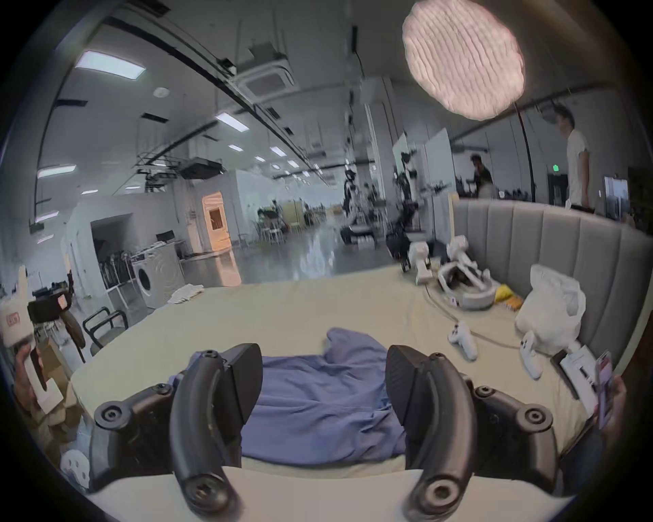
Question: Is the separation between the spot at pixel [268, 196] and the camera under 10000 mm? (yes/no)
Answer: yes

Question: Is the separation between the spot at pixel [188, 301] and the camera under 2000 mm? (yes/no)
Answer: yes

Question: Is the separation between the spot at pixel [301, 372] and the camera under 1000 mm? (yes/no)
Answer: yes

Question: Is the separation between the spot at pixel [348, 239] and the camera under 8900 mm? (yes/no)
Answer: yes

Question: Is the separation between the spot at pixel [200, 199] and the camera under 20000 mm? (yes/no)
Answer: yes

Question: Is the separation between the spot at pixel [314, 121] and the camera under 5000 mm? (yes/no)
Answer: no

